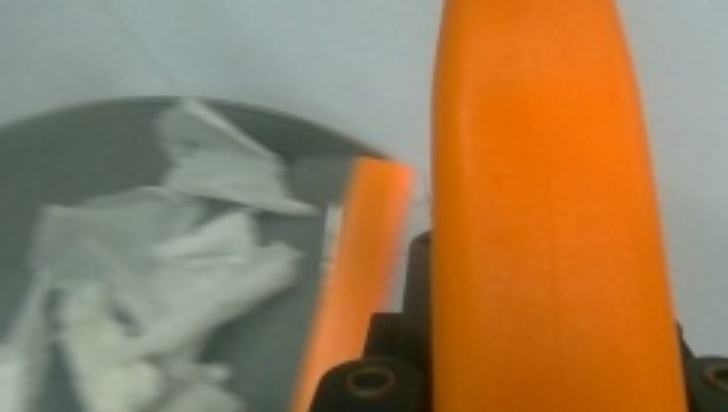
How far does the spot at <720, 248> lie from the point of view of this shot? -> 16.6 centimeters
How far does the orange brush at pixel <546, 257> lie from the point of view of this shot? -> 7.0 centimeters
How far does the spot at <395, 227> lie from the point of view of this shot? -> 18.9 centimeters
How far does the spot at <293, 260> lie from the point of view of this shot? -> 19.8 centimeters
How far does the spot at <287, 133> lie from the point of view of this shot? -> 21.9 centimeters
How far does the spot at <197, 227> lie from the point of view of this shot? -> 20.9 centimeters
